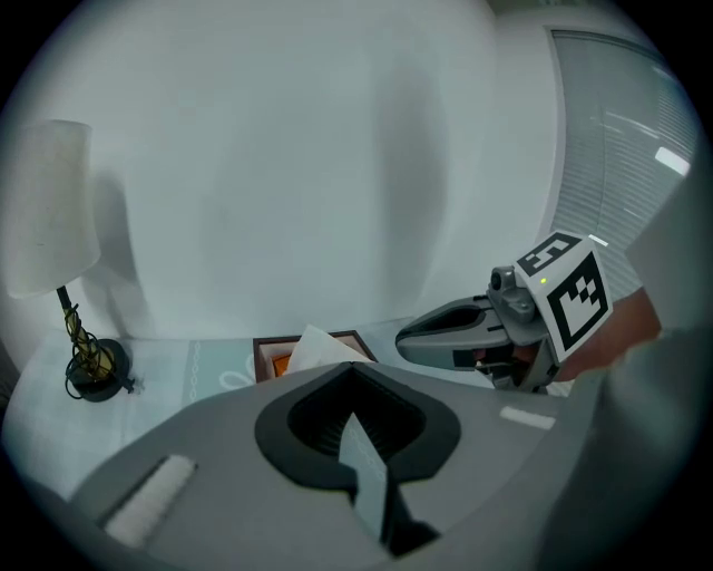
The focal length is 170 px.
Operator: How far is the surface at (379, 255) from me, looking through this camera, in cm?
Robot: 44.2 centimetres from the camera.
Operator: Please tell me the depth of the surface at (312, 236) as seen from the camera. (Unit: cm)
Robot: I'd say 32.4 centimetres.
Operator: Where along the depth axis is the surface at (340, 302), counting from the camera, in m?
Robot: 0.444 metres.
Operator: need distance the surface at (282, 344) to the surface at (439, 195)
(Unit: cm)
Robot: It comes to 57.1 centimetres.
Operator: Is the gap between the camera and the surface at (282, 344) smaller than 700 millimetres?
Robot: yep
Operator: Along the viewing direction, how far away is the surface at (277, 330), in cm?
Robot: Close to 37.7 centimetres.
